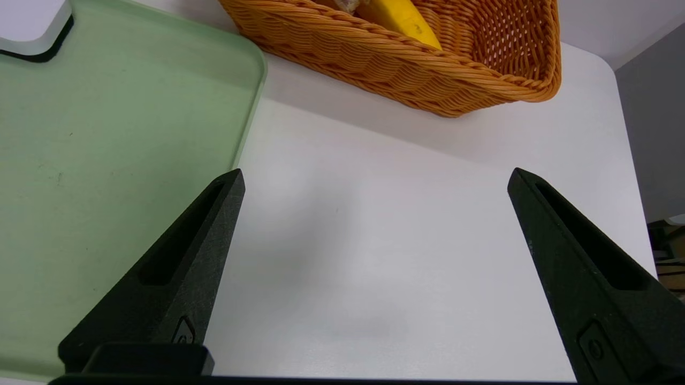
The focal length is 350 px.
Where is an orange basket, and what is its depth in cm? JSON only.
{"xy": [453, 78], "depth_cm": 24.9}
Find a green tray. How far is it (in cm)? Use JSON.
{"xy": [127, 114], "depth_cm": 25.5}
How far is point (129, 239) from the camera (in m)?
0.225
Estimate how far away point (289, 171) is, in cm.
27.4
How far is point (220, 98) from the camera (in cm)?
27.9
